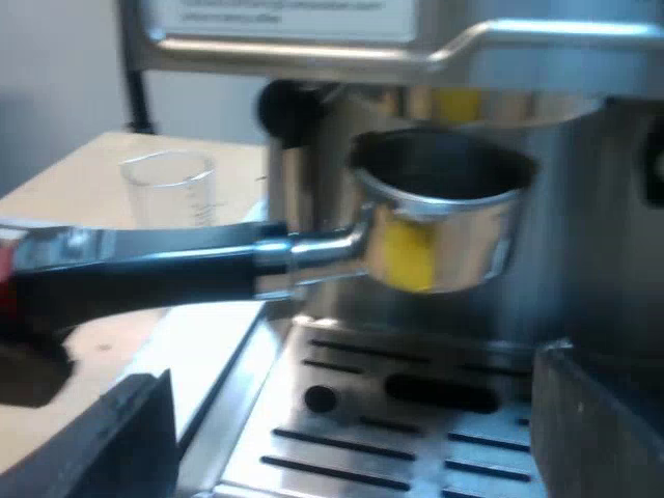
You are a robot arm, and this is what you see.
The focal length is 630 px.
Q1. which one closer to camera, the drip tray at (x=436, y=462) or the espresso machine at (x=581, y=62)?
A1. The espresso machine, I think.

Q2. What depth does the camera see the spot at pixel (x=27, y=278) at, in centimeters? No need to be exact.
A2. 19 cm from the camera.

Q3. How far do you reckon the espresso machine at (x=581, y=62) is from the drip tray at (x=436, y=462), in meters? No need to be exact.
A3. Straight line: 0.18 m.

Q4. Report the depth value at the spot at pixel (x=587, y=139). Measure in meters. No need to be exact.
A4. Roughly 0.28 m from the viewpoint.

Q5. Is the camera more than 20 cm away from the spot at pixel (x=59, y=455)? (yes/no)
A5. No.

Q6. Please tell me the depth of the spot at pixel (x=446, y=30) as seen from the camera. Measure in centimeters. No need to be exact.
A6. About 16 cm.

